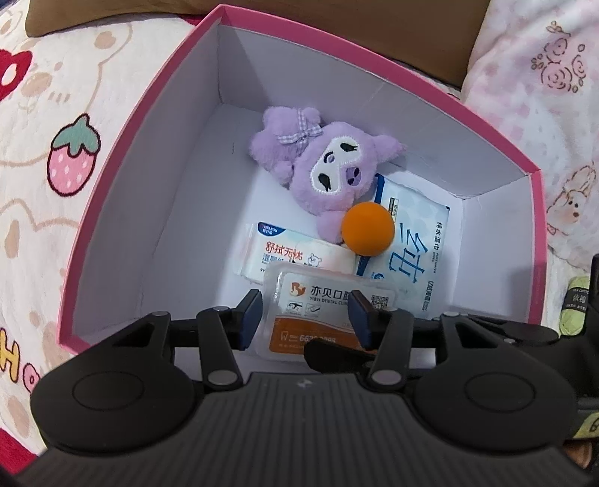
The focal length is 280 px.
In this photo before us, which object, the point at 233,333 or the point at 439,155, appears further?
the point at 439,155

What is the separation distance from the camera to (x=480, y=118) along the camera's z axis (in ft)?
0.529

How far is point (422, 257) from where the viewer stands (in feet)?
0.739

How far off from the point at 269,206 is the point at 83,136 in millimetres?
190

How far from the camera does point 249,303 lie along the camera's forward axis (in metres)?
0.125

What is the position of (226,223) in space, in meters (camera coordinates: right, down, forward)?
(-0.057, -0.005, 0.208)

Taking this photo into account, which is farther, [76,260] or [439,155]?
[439,155]

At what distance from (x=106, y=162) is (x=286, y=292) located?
10.9cm

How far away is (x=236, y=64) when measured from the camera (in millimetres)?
175

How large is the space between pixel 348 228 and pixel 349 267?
31 millimetres

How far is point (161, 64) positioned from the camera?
215 millimetres

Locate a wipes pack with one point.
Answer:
(284, 255)

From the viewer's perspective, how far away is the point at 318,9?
0.214 meters

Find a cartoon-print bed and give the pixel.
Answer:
(44, 112)

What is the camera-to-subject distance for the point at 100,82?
0.196m

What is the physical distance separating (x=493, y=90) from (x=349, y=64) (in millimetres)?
167

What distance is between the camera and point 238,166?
218 millimetres

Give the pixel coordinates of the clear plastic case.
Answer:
[318,296]

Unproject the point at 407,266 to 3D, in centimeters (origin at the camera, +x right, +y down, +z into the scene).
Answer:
(8.6, 2.9, 21.7)

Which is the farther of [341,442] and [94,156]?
[94,156]

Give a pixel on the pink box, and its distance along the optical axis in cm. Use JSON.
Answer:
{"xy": [123, 157], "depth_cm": 10.5}
